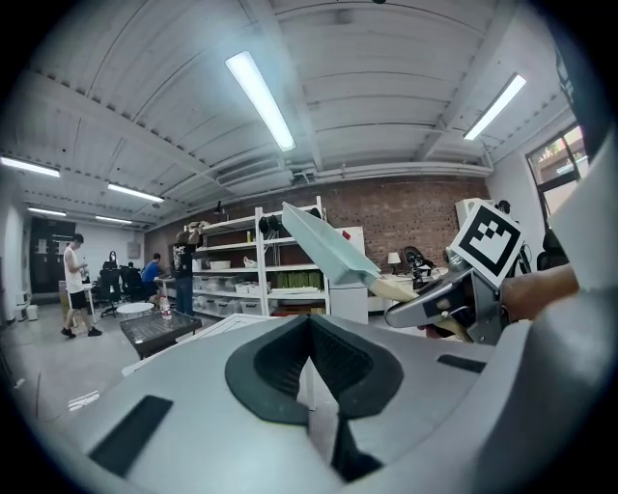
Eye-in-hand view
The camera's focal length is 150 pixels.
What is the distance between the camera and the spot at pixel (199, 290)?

roughly 2.51 meters

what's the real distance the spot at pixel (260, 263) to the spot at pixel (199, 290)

roughly 1.65 meters

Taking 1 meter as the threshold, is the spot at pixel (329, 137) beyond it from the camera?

yes

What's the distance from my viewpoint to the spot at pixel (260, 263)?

roughly 2.16 meters

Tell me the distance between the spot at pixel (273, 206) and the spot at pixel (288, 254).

roughly 1.02 meters

